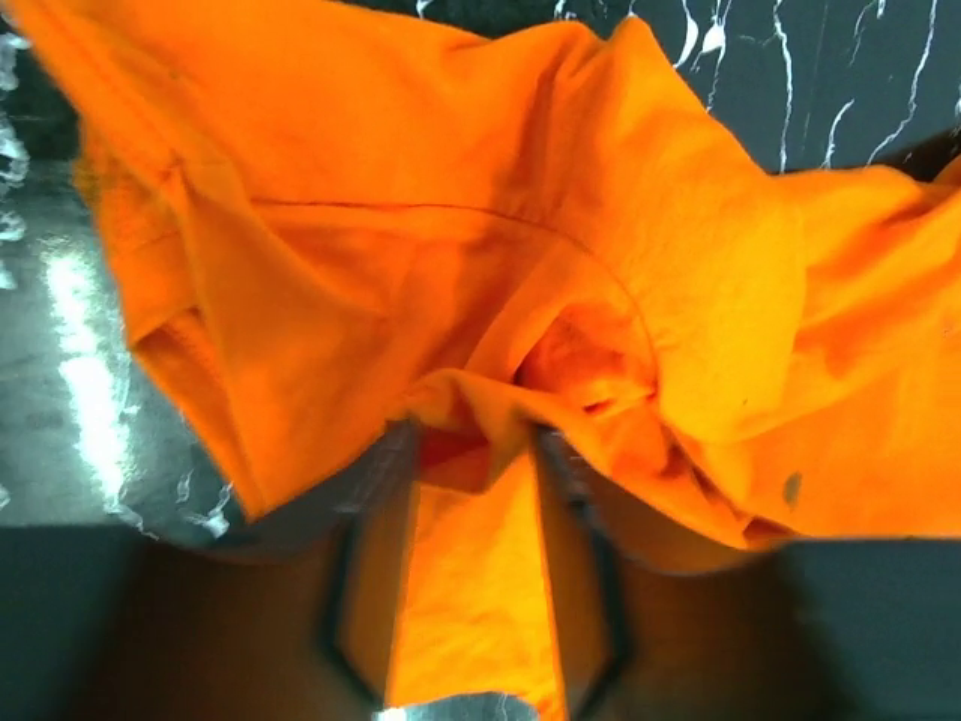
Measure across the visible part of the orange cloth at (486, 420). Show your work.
Physical span ≈ 18.1 cm
Opposite edges: (486, 41), (486, 687)
Span in the image = 687 − 41 = 646 px
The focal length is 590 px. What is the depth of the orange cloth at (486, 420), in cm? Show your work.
Distance = focal length × physical span ÷ span in the image = 590 × 18.1 ÷ 646 = 16.5 cm
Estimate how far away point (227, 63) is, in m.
0.13
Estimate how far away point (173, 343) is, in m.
0.14
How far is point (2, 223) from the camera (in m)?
0.14
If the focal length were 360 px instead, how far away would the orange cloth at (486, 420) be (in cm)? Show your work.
Distance = focal length × physical span ÷ span in the image = 360 × 18.1 ÷ 646 = 10.1 cm
